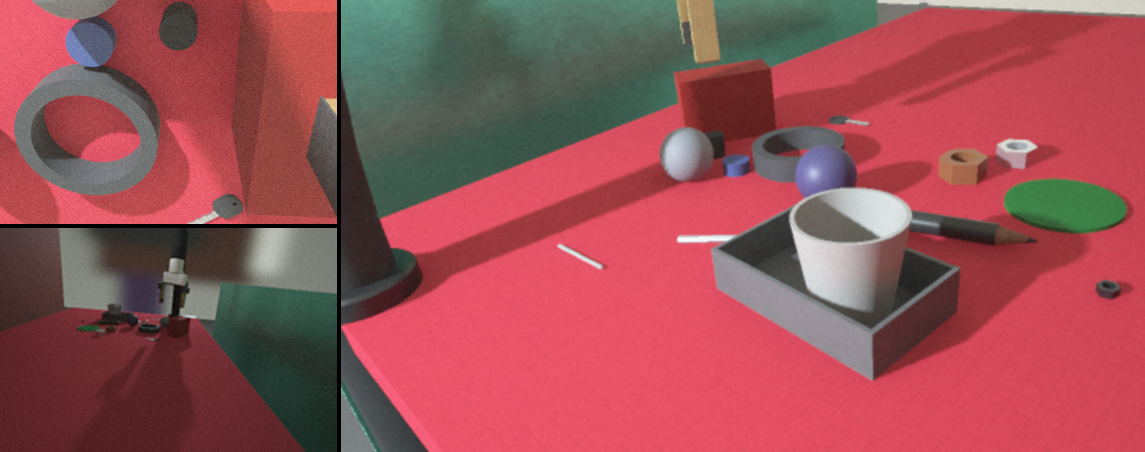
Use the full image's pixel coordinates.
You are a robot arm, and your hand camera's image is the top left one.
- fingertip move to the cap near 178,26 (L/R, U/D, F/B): 1 cm right / 0 cm up / 9 cm forward
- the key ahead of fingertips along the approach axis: 12 cm
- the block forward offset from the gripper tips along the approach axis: 4 cm
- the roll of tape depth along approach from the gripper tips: 11 cm
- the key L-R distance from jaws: 5 cm right
